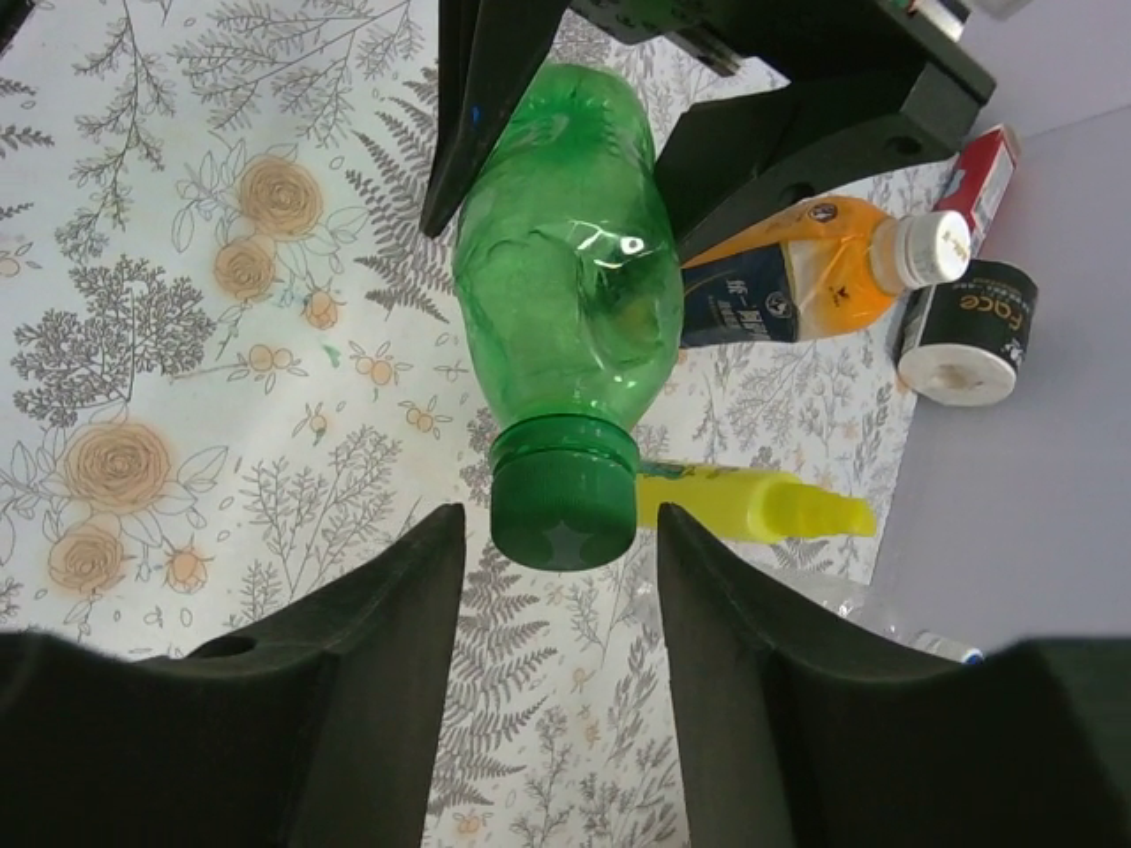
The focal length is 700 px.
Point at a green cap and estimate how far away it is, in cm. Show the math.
Location: (566, 509)
Edges: (564, 417), (564, 571)
Apparent span = 571 - 417 = 154 px
Actual span: about 3.2 cm
Distance from the camera = focal length * actual span / apparent span = 700 * 3.2 / 154 = 14.5 cm
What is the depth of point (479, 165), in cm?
18.5
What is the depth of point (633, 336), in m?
0.15
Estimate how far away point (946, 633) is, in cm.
61.0
